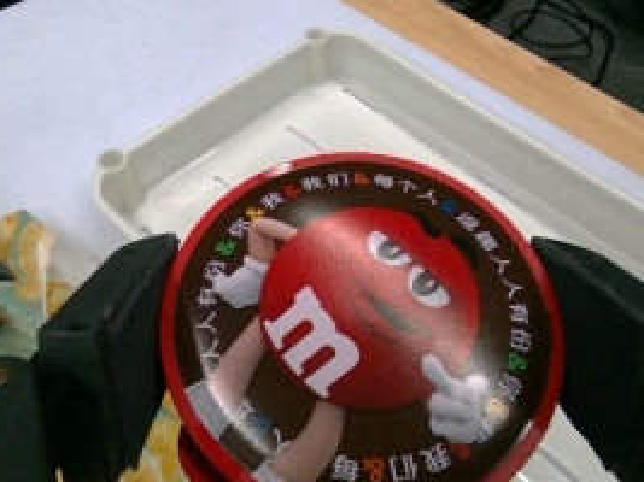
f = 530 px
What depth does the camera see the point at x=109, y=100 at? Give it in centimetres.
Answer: Looks like 37.0 centimetres.
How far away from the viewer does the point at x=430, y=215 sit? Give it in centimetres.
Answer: Somewhere near 9.6 centimetres.
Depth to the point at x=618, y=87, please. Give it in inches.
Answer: Looks like 56.1 inches.
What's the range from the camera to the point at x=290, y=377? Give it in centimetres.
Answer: Estimated at 8.1 centimetres.
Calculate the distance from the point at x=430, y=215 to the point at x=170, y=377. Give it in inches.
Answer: About 2.1 inches, straight-line.
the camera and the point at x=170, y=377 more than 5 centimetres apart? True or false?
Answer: True
